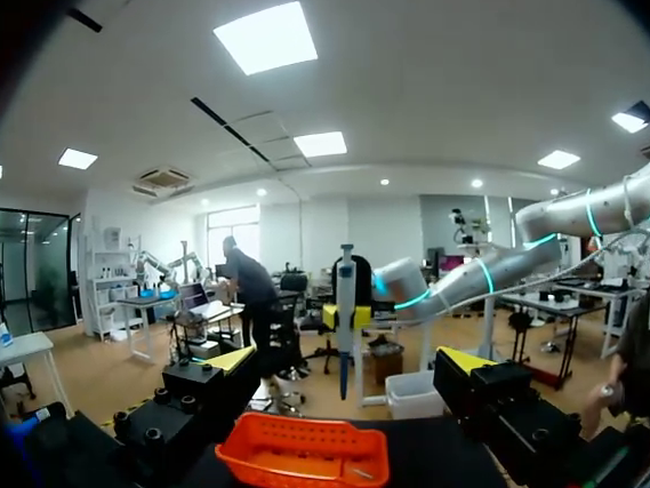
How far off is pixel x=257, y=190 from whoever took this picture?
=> 4.390 metres
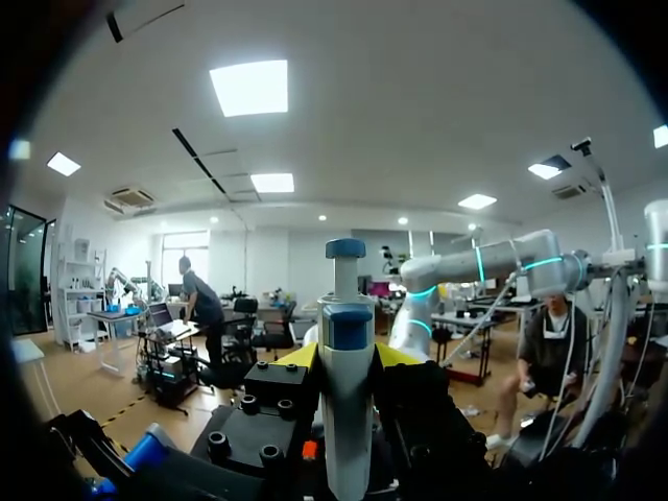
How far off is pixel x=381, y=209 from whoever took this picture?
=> 4.153 metres
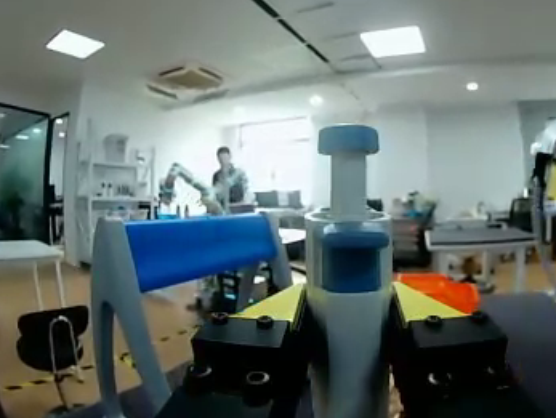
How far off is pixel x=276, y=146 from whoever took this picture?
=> 6.346 metres
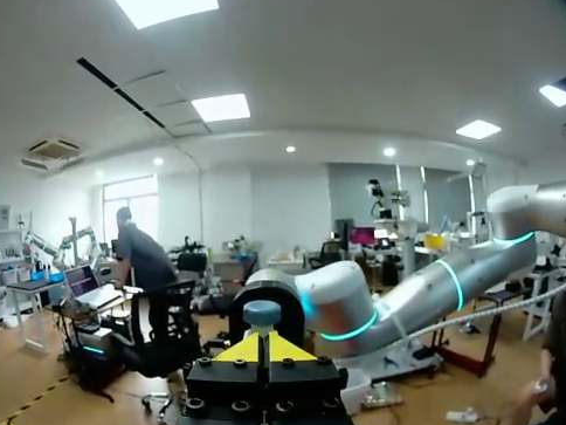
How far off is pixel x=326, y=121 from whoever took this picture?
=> 3.308 metres
